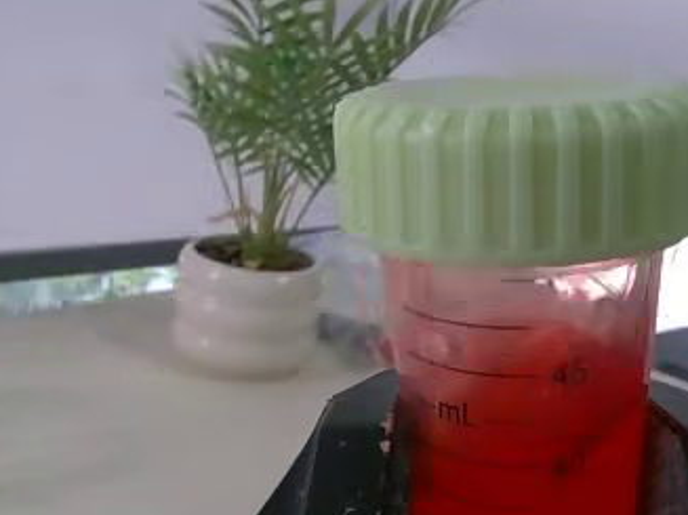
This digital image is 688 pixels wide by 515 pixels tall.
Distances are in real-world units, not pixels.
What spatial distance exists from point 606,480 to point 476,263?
28mm

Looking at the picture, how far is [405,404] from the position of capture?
0.09 m

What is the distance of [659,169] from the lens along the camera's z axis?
67mm

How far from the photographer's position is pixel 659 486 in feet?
0.26

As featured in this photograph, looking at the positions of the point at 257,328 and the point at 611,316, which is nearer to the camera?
the point at 611,316

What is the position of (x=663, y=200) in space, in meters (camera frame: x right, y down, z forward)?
(0.027, -0.005, 0.068)

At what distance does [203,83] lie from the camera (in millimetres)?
518

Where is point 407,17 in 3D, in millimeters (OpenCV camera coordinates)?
(39, -144, 516)

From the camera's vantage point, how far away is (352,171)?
76 millimetres

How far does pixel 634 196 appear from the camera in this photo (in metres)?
0.07

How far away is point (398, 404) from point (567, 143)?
0.110 feet

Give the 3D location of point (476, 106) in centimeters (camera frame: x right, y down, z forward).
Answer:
(1.1, -1.2, 6.9)

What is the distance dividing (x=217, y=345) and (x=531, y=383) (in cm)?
49.2

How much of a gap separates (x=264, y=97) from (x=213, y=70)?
0.03m

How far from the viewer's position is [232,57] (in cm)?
51.3

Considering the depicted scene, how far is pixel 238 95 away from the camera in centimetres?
51.4

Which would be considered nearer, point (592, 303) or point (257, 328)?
point (592, 303)

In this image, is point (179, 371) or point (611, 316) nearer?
point (611, 316)

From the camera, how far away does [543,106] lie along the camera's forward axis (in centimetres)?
6.6

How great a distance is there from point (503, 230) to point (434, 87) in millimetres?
20
